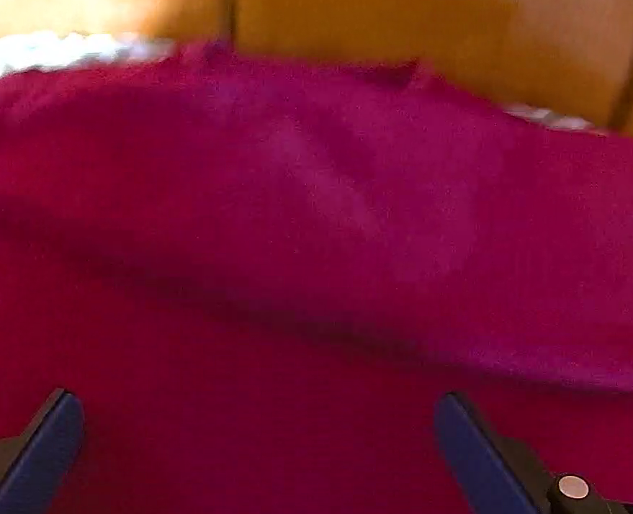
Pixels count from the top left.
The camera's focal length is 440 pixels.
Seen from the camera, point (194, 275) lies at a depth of 0.14m.
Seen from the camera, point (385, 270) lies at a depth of 0.14m.
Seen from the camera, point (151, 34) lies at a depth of 0.37m.
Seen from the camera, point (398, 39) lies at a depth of 0.35m.
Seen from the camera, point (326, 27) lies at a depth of 0.35m.
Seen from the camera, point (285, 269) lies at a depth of 0.14m.
